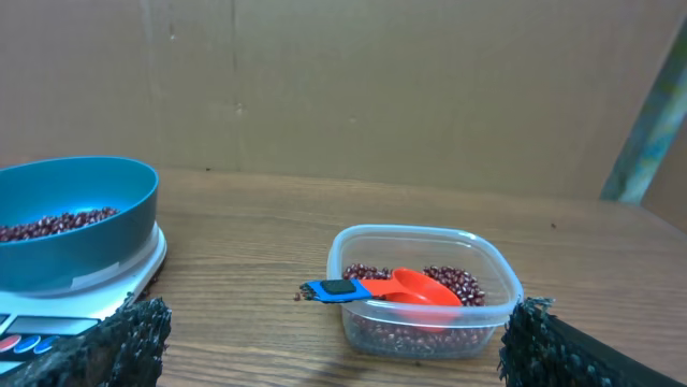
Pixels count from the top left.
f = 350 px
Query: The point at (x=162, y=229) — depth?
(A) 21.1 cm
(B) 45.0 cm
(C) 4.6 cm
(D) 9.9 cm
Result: (B)
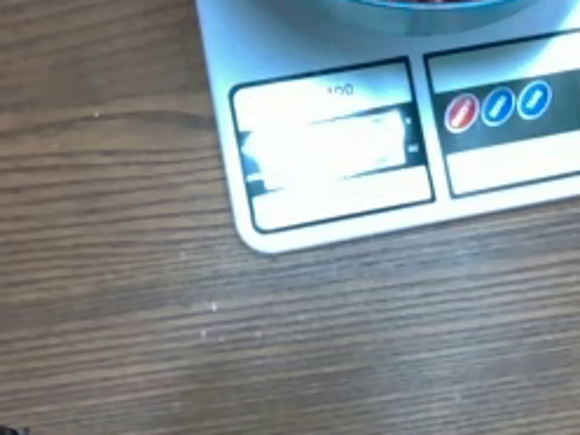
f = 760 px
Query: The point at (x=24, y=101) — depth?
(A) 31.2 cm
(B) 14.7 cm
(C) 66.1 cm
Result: (A)
